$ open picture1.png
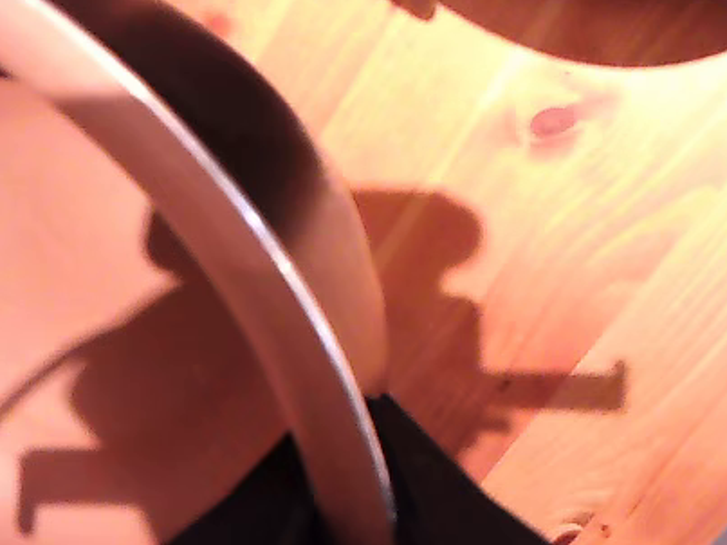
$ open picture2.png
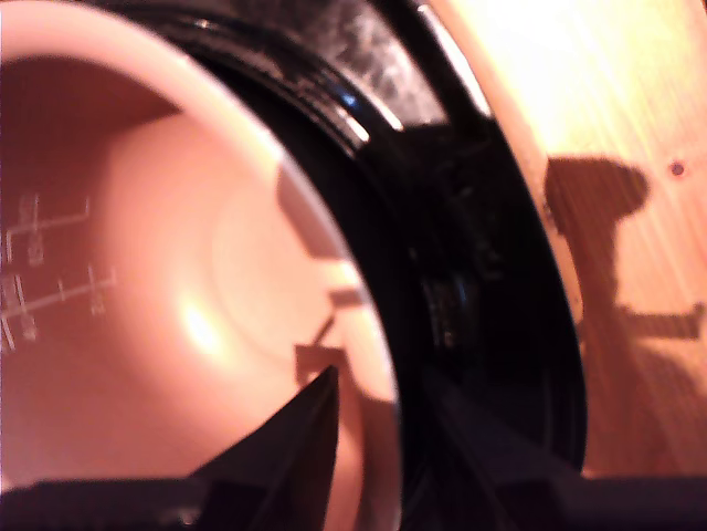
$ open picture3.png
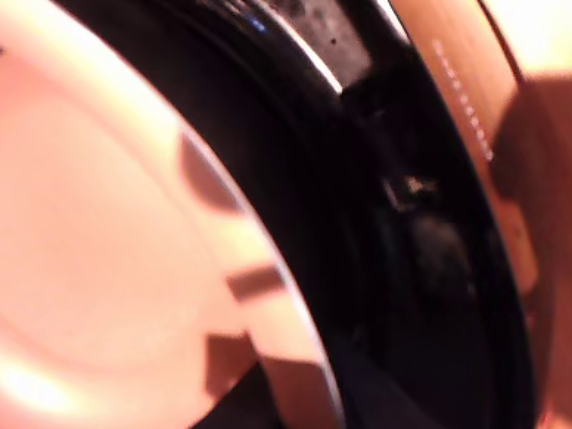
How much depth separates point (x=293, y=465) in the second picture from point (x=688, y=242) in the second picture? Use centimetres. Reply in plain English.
About 19.0 cm further away.
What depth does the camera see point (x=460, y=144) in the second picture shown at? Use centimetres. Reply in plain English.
12.5 cm or so.
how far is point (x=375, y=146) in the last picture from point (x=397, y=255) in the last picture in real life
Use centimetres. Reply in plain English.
They're about 2.6 cm apart.
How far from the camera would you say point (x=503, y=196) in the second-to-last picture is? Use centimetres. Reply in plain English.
Roughly 12.4 cm.
